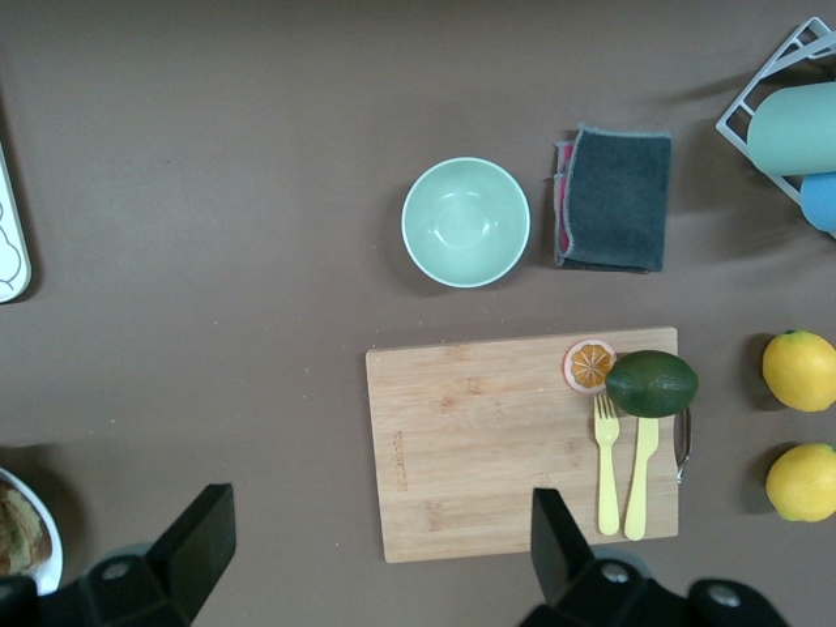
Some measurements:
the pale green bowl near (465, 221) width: 11.9 cm.
